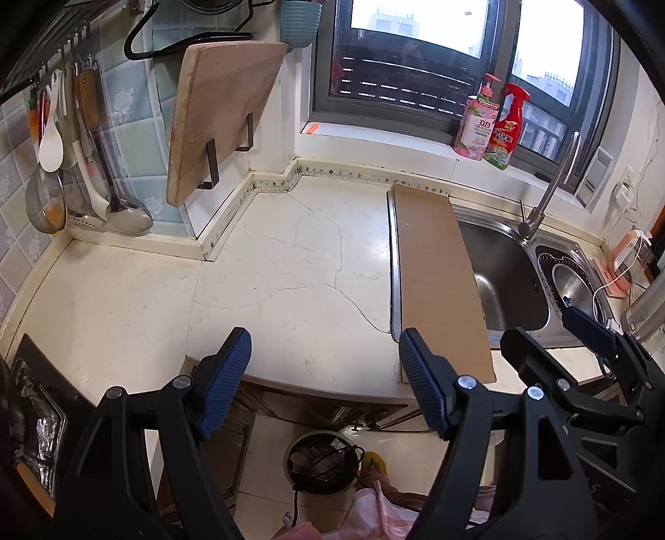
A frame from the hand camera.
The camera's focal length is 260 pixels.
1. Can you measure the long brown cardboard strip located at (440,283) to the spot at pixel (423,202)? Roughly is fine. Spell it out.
twenty-seven centimetres
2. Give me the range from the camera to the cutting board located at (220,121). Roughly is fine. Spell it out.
thirty-two centimetres
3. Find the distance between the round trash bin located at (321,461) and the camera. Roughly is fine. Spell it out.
seventy-one centimetres
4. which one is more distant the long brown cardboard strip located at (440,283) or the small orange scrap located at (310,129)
the small orange scrap
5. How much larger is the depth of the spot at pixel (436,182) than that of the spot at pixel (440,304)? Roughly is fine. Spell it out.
twenty-six centimetres
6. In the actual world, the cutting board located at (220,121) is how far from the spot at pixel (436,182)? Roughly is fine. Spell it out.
fifty-nine centimetres
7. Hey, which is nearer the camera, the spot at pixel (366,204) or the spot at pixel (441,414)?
the spot at pixel (441,414)
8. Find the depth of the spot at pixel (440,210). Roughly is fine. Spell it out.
sixty-one centimetres
